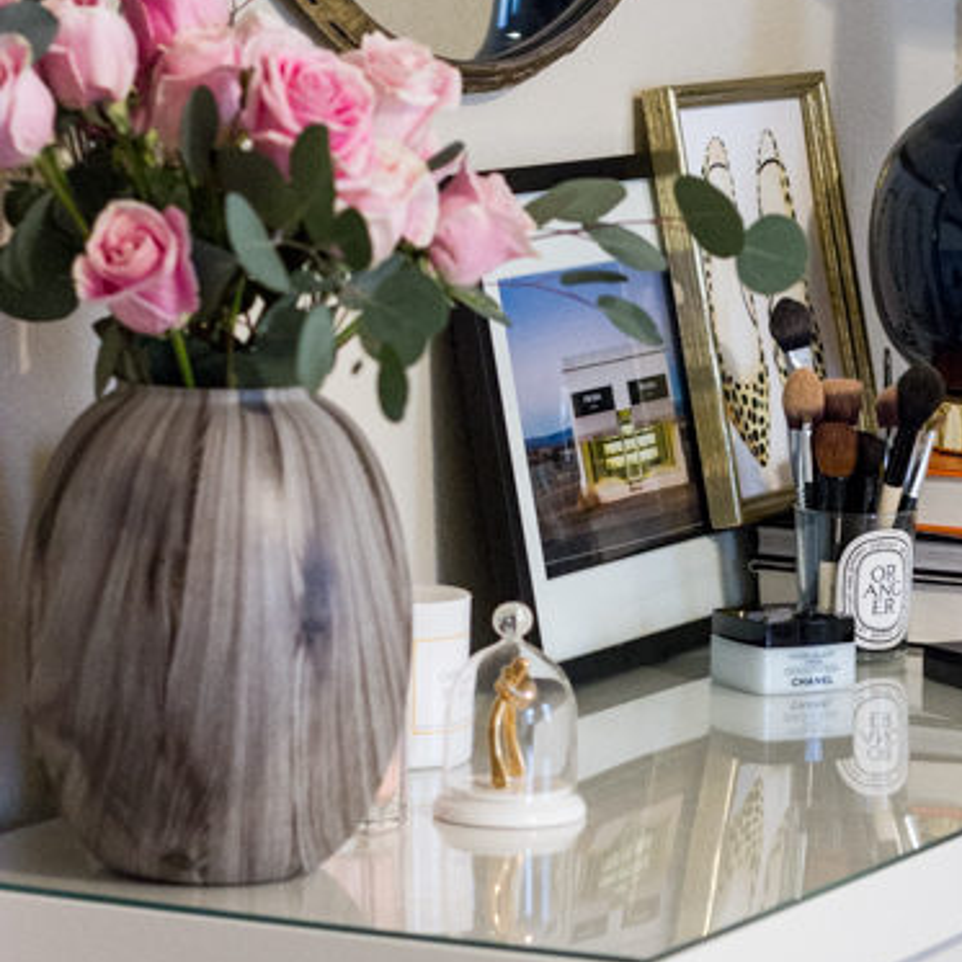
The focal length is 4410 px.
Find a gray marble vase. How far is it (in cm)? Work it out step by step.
Location: (215, 630)
Edges: (215, 393), (215, 883)
Apparent span = 883 − 393 = 490 px
Real span ≈ 24.7 cm
Depth = focal length × real span ÷ apparent span = 4410 × 24.7 ÷ 490 = 222.3 cm
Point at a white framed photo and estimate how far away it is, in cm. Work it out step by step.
Location: (589, 439)
Edges: (548, 166), (615, 646)
Apparent span = √((615 − 548)² + (646 − 166)²) = 485 px
Real span ≈ 30.5 cm
Depth = focal length × real span ÷ apparent span = 4410 × 30.5 ÷ 485 = 277.3 cm
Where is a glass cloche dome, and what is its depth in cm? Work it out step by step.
Location: (511, 736)
Edges: (511, 824), (514, 604)
Apparent span = √((514 − 511)² + (824 − 604)²) = 220 px
Real span ≈ 12.0 cm
Depth = focal length × real span ÷ apparent span = 4410 × 12.0 ÷ 220 = 240.5 cm
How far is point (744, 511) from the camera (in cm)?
295.4
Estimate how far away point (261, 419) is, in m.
2.229
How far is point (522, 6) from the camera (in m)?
2.767
